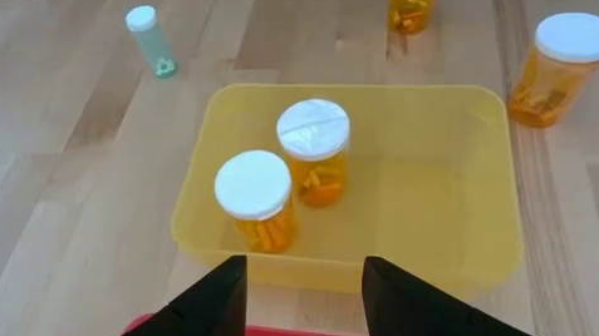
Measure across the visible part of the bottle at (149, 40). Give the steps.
Real size ≈ 6.5 cm
Edges: (137, 8), (164, 77)
Apparent size = √((164 - 137)² + (77 - 8)²) = 74 px
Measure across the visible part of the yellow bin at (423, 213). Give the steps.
Real size ≈ 18.6 cm
Edges: (183, 188), (515, 192)
Apparent size = √((515 - 183)² + (192 - 188)²) = 332 px
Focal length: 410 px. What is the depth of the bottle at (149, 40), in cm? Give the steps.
Depth = focal length × real size / apparent size = 410 × 6.5 / 74 = 36.0 cm
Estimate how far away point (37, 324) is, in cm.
29.4
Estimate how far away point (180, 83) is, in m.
0.40
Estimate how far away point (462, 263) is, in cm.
26.4
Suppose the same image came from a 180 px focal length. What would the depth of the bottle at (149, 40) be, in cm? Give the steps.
Depth = focal length × real size / apparent size = 180 × 6.5 / 74 = 15.8 cm
